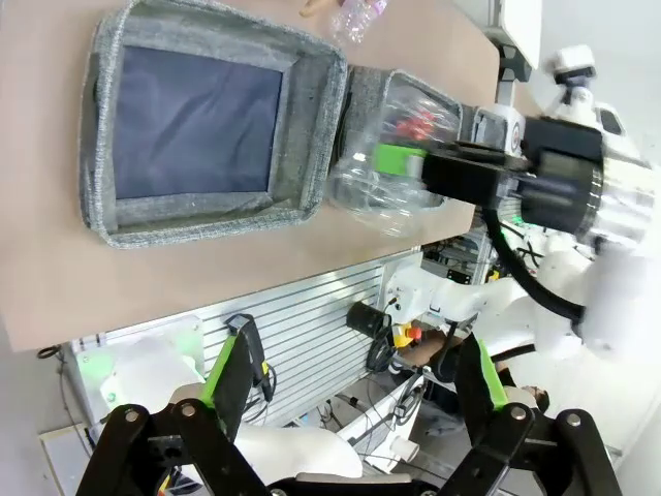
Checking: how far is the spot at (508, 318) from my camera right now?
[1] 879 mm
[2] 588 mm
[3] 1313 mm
[1]
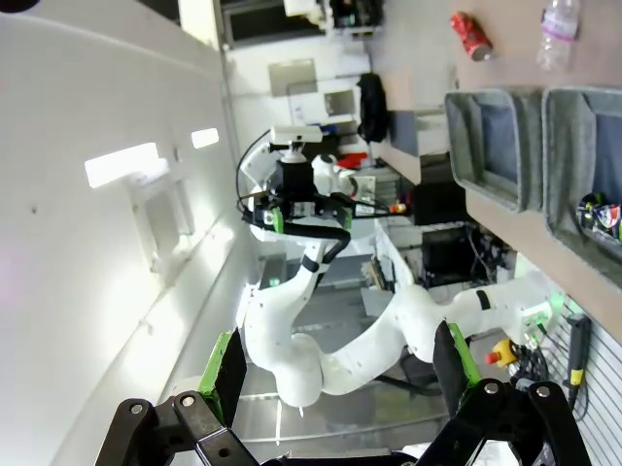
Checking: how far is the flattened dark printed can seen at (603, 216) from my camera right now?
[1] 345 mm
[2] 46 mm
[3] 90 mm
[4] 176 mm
[1]
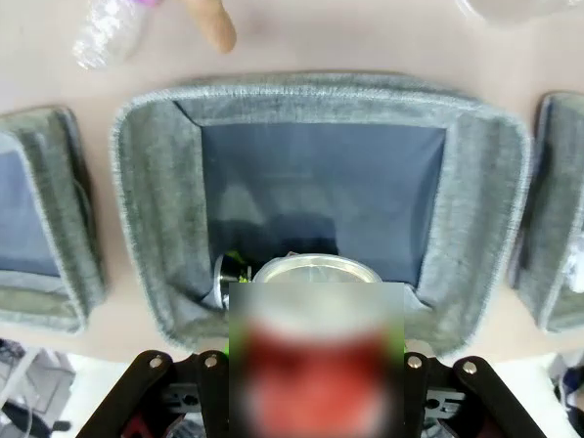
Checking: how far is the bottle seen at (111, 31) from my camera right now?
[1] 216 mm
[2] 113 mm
[1]
